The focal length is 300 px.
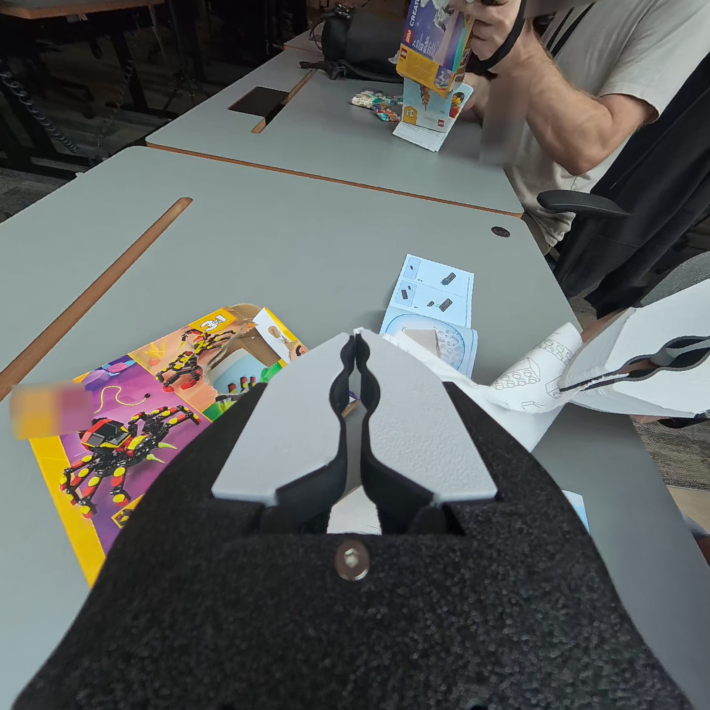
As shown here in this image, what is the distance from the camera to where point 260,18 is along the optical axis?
3.674 meters

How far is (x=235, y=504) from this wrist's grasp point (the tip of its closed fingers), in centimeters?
9.5

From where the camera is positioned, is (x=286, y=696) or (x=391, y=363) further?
(x=391, y=363)

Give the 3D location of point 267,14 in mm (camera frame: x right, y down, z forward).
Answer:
(-1078, -4201, 3672)

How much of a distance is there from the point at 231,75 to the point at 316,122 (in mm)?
4006

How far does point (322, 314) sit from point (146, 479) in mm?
227

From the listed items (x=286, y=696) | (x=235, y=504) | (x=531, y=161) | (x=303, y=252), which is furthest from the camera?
(x=531, y=161)

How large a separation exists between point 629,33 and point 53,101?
350.2cm

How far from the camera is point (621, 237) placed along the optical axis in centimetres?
88.1

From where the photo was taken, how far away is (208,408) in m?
0.213

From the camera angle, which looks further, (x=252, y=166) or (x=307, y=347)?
(x=252, y=166)

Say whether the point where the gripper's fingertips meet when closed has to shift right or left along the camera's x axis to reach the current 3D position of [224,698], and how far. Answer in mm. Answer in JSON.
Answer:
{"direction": "left", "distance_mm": 16}

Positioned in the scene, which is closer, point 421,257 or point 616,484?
point 616,484

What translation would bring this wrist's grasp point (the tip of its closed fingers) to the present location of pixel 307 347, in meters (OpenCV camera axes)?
(-0.050, 0.002, 0.173)

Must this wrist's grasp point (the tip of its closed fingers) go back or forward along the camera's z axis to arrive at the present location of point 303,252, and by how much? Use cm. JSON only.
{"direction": "forward", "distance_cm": 27.7}

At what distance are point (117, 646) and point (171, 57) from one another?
16.062 feet

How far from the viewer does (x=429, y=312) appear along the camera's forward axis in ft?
1.210

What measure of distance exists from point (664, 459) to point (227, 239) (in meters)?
1.636

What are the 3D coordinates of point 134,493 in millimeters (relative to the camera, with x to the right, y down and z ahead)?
(-128, 81, 173)

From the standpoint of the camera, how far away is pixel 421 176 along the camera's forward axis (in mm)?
643

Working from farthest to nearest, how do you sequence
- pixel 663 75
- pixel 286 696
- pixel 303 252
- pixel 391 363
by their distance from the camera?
1. pixel 663 75
2. pixel 303 252
3. pixel 391 363
4. pixel 286 696

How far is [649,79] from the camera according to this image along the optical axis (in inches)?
21.91

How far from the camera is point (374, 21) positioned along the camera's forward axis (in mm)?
1050

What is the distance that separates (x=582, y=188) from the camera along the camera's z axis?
2.587 ft

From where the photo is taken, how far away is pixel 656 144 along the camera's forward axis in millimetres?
792

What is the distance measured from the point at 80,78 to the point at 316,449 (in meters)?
4.213

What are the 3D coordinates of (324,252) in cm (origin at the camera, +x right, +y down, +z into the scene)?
(-4.4, -14.6, 42.6)
